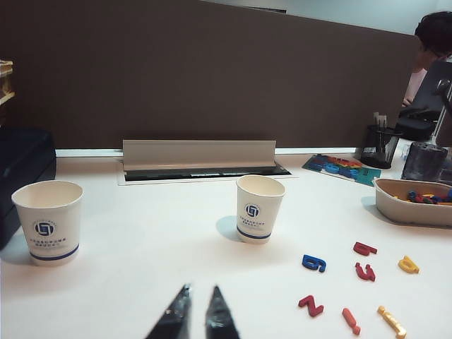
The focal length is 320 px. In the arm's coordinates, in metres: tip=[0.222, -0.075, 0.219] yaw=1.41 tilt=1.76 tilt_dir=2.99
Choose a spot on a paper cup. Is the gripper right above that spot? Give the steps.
Paper cup: pixel (49, 236)
Spot straight below the gripper: below the picture
Error right in the picture ≈ -0.192 m
Error up in the picture ≈ 0.244 m
Picture right, in the arm's axes = (cos(yaw), sin(yaw)) = (cos(1.41), sin(1.41)) = (0.160, 0.987)
Picture up, in the arm's axes = (-sin(yaw), cos(yaw)) = (-0.987, 0.160)
Move = error right × picture right + error up × picture up = -0.192 × (0.160, 0.987) + 0.244 × (-0.987, 0.160) = (-0.272, -0.150) m
Goal = tip + move = (0.222, -0.075) + (-0.272, -0.150) = (-0.050, -0.225) m
Length of the move = √((-0.272)² + (-0.150)²) = 0.311 m
Lined up (within 0.02 m)? 0.311 ≥ 0.02, so no
